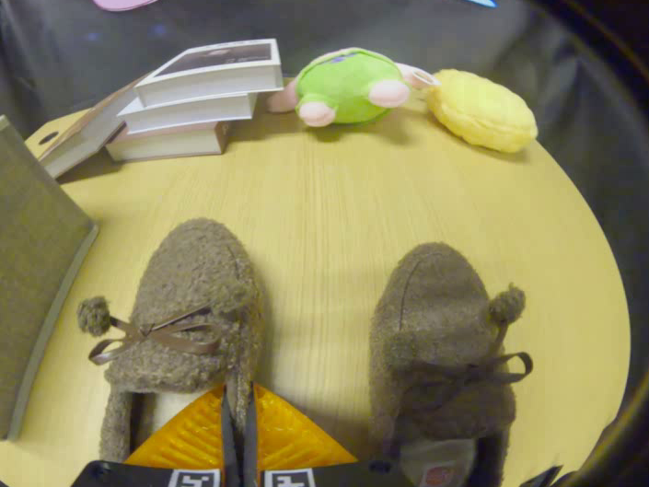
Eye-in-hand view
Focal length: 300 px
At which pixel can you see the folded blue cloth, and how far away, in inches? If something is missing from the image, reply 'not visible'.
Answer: not visible
